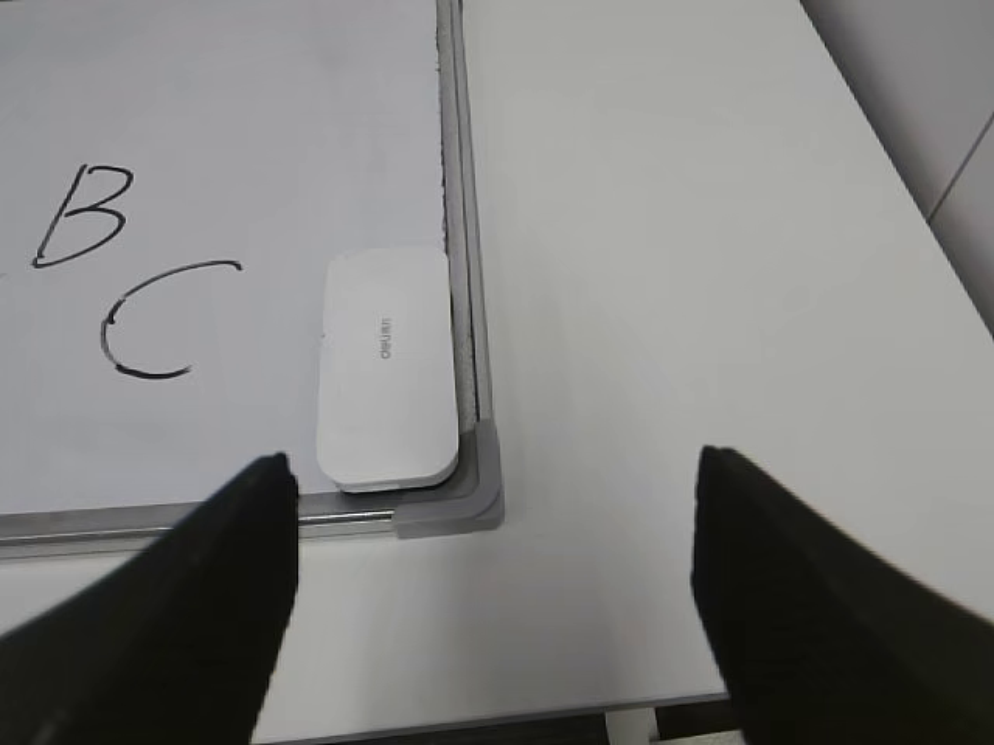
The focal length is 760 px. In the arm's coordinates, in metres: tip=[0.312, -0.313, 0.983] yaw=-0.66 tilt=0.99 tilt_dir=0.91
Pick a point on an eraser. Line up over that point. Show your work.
Eraser: at (385, 368)
Spot straight below the gripper: (483, 698)
Error right in the picture: about -0.042 m
Error up in the picture: about 0.133 m
Picture right, in the arm's axes = (cos(yaw), sin(yaw)) = (cos(-0.66), sin(-0.66)) = (0.790, -0.613)
Picture up, in the arm's axes = (-sin(yaw), cos(yaw)) = (0.613, 0.790)
Move = error right * picture right + error up * picture up = -0.042 * (0.790, -0.613) + 0.133 * (0.613, 0.790) = (0.048, 0.131) m
Goal = tip + move = (0.312, -0.313) + (0.048, 0.131) = (0.360, -0.182) m
Distance to move = sqrt(0.048^2 + 0.131^2) = 0.140 m
Already lined up (within 0.02 m)? 0.140 >= 0.02, so no
